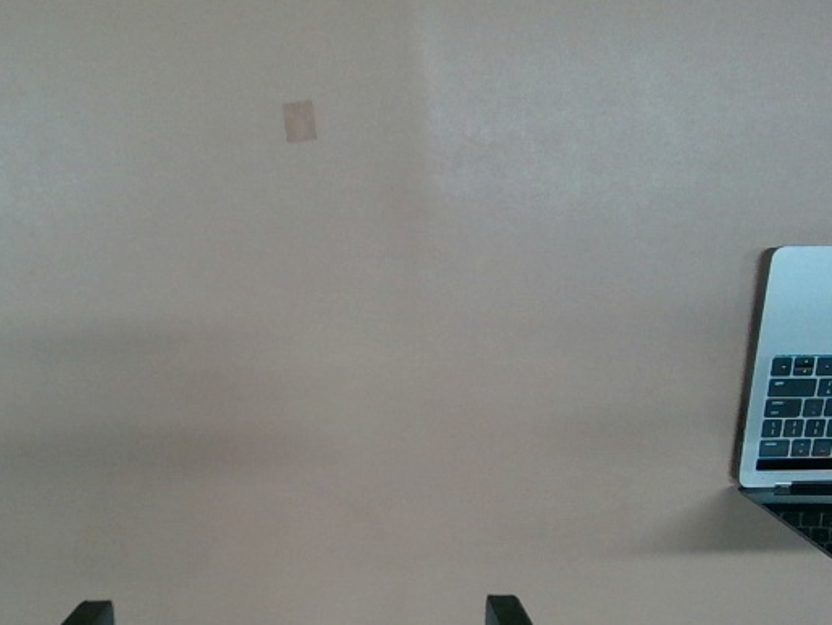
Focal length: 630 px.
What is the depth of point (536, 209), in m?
0.50
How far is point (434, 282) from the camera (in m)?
0.51
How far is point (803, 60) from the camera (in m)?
0.47
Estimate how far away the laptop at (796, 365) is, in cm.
50.4
